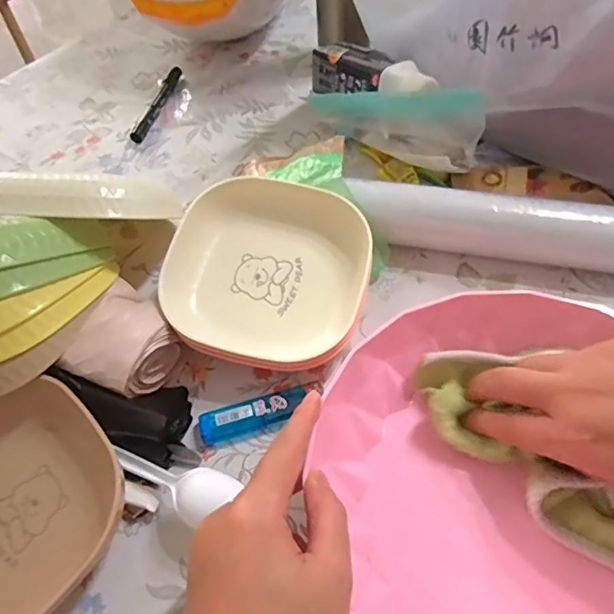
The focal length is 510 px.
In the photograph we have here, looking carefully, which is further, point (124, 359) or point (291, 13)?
point (291, 13)

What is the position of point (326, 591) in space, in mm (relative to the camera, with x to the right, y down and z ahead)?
(8, 117, 211)

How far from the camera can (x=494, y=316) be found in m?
0.34

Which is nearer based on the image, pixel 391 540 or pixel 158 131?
pixel 391 540

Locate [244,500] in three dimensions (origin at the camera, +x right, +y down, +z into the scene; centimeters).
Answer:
(-2.8, 8.6, 22.6)

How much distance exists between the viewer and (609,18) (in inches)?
14.10

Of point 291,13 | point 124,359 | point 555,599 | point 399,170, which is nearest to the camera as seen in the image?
point 555,599

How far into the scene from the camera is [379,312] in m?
0.40

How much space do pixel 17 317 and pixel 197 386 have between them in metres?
0.12

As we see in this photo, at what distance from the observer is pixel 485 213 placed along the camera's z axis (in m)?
0.40

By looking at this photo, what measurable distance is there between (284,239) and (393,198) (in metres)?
0.09

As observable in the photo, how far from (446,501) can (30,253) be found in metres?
0.30

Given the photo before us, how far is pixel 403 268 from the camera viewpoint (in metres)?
0.43

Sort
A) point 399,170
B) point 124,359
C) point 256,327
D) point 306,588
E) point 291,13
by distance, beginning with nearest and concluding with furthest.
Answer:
1. point 306,588
2. point 124,359
3. point 256,327
4. point 399,170
5. point 291,13

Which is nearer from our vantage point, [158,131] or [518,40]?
[518,40]

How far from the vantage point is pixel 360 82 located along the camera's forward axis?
0.49m

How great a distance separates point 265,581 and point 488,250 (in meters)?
0.30

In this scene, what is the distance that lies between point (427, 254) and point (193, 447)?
24.2 cm

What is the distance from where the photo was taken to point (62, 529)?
0.30m

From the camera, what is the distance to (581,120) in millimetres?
407

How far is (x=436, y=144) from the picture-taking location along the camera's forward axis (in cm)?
45.2

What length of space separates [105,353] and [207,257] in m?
0.10

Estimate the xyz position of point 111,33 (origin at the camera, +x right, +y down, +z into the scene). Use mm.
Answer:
(-270, -379, 711)
